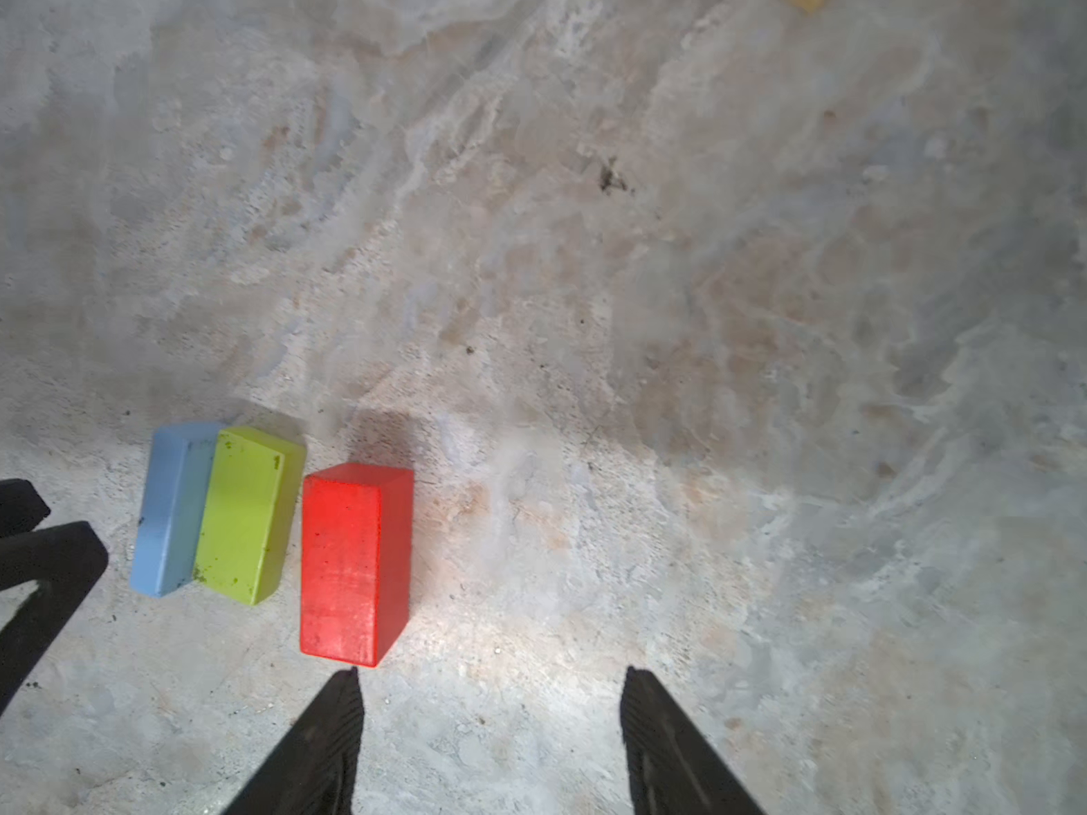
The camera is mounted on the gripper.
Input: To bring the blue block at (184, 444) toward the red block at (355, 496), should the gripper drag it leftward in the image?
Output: no
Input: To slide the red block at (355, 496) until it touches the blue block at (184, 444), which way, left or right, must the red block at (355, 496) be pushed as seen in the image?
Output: left
